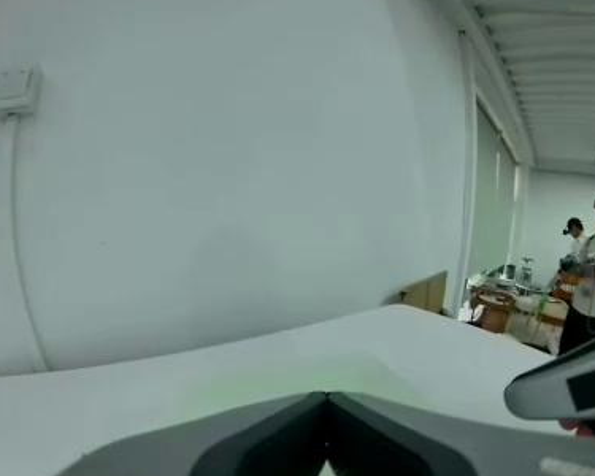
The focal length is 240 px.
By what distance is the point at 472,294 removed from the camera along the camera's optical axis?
5.916ft

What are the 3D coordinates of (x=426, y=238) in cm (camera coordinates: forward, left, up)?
(101.9, -59.6, 0.7)

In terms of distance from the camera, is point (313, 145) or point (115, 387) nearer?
point (115, 387)

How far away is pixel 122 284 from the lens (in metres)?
0.401

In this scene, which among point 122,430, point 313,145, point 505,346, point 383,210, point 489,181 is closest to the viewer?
point 122,430

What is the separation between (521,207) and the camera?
3032mm

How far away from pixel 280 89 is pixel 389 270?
70.7cm

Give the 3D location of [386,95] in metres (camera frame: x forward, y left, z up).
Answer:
(0.770, -0.306, 0.518)

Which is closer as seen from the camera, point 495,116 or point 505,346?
point 505,346

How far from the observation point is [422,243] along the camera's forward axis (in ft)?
3.293

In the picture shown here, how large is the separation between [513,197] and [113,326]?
183.09 inches

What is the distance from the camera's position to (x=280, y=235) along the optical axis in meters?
0.589

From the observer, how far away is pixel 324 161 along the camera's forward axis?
64.8 cm

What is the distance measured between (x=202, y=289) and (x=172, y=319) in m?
0.090

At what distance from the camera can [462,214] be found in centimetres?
128.5

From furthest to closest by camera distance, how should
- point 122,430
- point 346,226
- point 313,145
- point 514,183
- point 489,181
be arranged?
1. point 514,183
2. point 489,181
3. point 346,226
4. point 313,145
5. point 122,430

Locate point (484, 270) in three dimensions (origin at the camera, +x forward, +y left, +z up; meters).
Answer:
(2.289, -2.180, -0.328)

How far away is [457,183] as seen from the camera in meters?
1.195

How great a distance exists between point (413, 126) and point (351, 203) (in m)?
0.499

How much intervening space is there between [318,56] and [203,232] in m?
0.568

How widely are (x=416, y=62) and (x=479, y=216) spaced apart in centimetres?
172.5

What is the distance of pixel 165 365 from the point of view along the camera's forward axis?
363mm

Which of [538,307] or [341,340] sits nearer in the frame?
[341,340]
